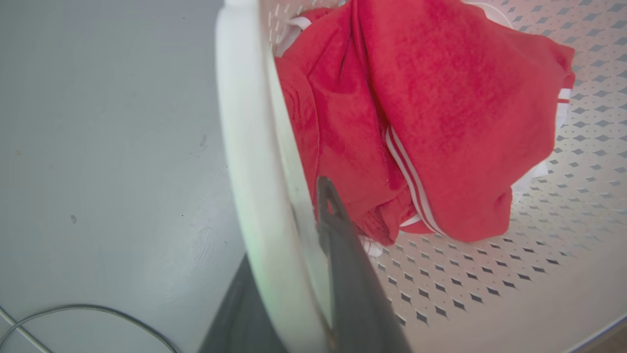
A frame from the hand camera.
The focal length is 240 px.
Question: Estimate the camera's range to the surface at (197,43).
Answer: From the look of it, the surface at (197,43) is 16.2 in from the camera.

Question: Estimate the camera's range to the surface at (174,75).
Answer: From the look of it, the surface at (174,75) is 16.1 in from the camera.

Question: Estimate the camera's range to the surface at (128,82).
Answer: From the look of it, the surface at (128,82) is 15.8 in from the camera.

Question: Estimate the camera's range to the surface at (70,124).
Answer: From the look of it, the surface at (70,124) is 15.2 in from the camera.

